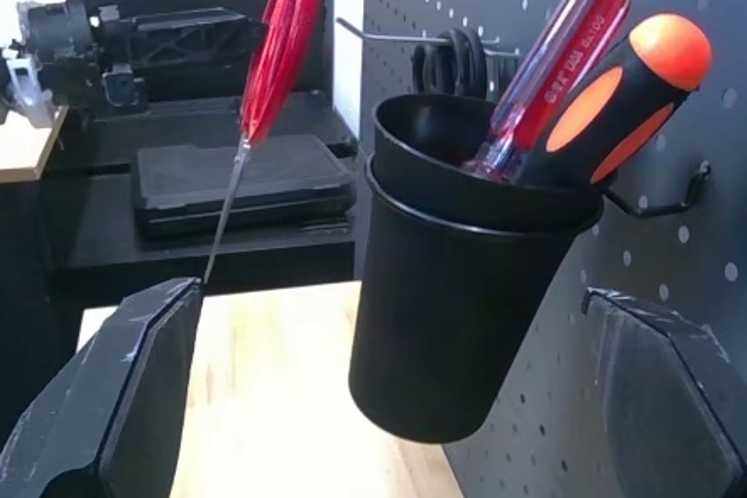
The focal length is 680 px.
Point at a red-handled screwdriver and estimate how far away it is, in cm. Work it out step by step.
Position in the image: (622, 102)
Edge pixels: (582, 79), (648, 140)
Span in the image = √((648 - 582)² + (140 - 79)²) = 90 px
True span ≈ 2.5 cm
Depth = focal length × true span / span in the image = 680 × 2.5 / 90 = 18.9 cm
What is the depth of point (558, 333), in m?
0.33
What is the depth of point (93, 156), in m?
1.26
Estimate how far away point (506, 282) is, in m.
0.22
